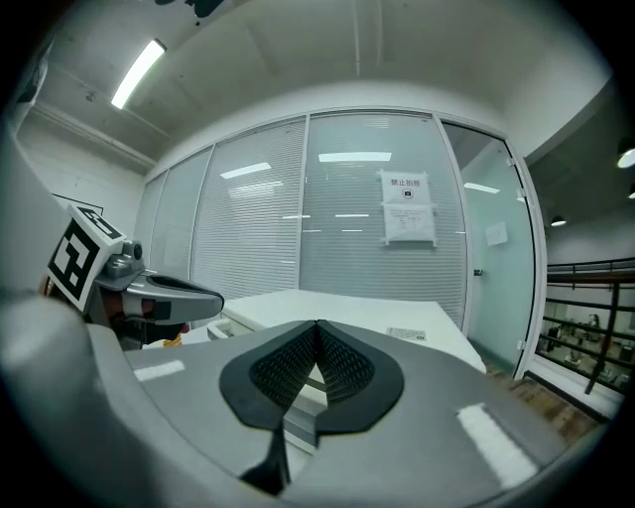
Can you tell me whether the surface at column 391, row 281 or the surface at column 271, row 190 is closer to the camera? The surface at column 391, row 281
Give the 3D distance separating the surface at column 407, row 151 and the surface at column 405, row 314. Roughly 111.1 centimetres
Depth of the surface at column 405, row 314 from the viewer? Roughly 22.2 centimetres
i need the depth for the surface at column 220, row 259 Roughly 105.0 centimetres
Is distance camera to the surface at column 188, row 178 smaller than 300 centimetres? Yes
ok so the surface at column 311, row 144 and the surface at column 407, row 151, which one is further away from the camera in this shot The surface at column 311, row 144
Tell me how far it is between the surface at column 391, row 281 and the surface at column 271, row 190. Roughly 99.8 centimetres
